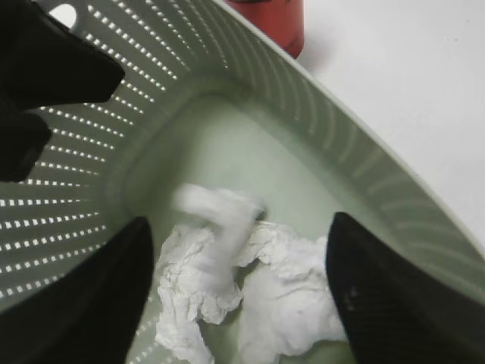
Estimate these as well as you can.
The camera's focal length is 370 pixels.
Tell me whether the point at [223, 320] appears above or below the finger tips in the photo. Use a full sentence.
In the photo, the point at [223, 320] is below the finger tips.

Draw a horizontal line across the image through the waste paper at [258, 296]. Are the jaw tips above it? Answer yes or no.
Yes.

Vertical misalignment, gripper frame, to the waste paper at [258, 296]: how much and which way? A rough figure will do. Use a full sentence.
The vertical component of the waste paper at [258, 296]'s offset from the gripper axis, in the wrist image, is 10 centimeters down.

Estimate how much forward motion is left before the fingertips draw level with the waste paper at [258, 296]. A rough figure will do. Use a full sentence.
The along-axis distance from the fingertips to the waste paper at [258, 296] works out to 8 centimeters.

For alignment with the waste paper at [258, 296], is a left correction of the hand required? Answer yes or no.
no

